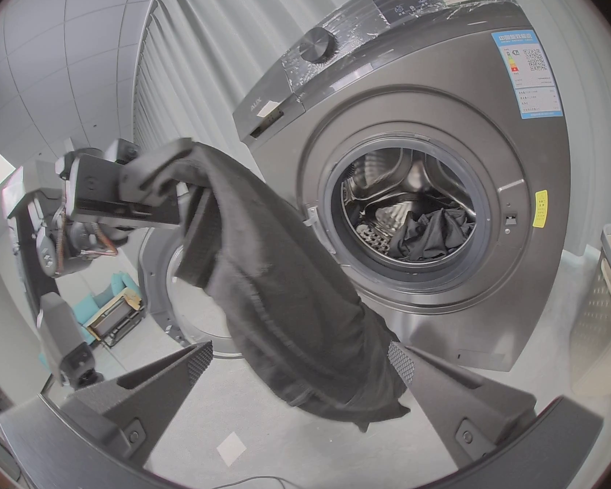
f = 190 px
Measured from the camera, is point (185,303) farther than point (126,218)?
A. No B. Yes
B
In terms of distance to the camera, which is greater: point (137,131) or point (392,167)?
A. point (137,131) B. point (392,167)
A
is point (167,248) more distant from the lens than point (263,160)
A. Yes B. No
B
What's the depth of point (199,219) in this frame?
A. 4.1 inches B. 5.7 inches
A
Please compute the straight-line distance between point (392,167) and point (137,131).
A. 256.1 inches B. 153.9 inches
B
